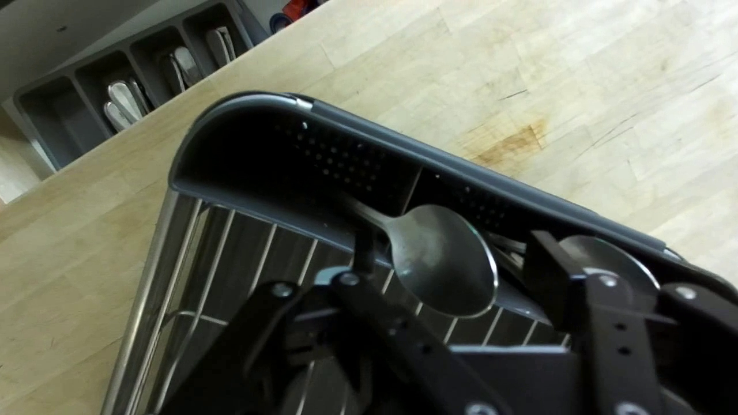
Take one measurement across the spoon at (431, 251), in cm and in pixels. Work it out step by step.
Physical size ≈ 4.0 cm
Opposite edges: (395, 274), (472, 226)
Size in pixels = √((472 − 395)² + (274 − 226)²) = 91 px
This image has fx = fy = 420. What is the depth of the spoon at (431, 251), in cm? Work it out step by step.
Distance from the camera = focal length × physical size / size in pixels = 420 × 4.0 / 91 = 18.5 cm
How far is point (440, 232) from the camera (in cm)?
17.7
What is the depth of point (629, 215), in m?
0.370
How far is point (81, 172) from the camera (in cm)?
33.0
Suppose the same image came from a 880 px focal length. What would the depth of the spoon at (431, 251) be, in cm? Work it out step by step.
Distance from the camera = focal length × physical size / size in pixels = 880 × 4.0 / 91 = 38.7 cm
